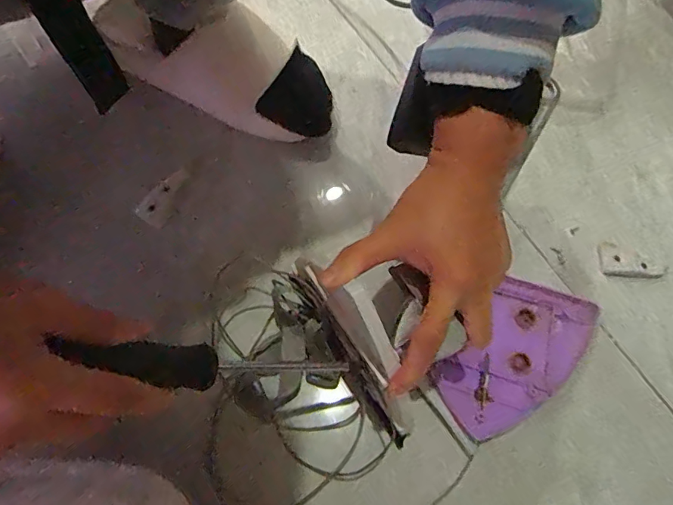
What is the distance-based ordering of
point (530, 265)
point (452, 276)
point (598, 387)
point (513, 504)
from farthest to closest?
point (530, 265) → point (598, 387) → point (513, 504) → point (452, 276)

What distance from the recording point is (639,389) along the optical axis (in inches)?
15.46

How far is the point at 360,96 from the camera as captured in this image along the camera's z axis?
1.678 ft

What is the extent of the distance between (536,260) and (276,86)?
0.978ft

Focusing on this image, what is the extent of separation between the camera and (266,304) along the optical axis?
1.349ft

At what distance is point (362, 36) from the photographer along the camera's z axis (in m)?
0.551

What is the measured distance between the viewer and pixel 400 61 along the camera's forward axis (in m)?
0.534

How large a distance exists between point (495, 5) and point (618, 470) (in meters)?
0.343

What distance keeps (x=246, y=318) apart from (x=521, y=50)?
11.20 inches

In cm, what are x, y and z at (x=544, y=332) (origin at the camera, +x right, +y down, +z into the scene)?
(17.3, 6.7, 39.6)

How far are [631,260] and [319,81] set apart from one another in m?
0.342

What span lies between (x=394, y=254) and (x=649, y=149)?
384mm

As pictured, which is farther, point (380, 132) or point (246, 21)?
point (380, 132)

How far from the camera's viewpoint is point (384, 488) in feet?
1.157

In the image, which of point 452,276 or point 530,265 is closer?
point 452,276

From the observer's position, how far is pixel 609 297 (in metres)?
0.422

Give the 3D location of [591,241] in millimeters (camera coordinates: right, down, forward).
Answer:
(238, -10, 443)

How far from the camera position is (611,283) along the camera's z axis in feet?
1.406

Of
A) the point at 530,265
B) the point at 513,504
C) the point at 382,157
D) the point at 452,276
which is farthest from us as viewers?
the point at 382,157

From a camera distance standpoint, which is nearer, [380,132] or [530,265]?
[530,265]

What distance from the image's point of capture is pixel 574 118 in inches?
19.61

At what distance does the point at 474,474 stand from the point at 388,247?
0.197 m

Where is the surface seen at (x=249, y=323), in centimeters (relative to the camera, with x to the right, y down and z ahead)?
(-7.4, 6.0, 40.2)
